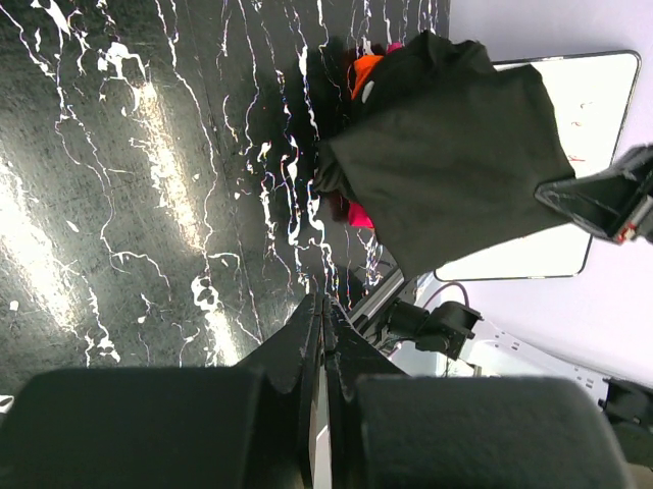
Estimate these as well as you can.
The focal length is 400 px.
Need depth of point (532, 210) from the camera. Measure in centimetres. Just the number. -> 41.8
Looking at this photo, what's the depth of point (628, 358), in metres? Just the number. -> 0.819
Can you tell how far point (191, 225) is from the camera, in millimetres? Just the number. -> 340
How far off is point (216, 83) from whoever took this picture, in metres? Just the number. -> 0.327
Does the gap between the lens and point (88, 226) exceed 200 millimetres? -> yes
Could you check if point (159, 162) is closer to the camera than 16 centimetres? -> no
